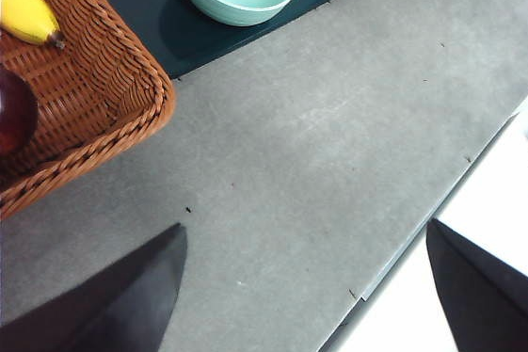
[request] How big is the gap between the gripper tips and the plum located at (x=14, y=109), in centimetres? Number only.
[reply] 24.7
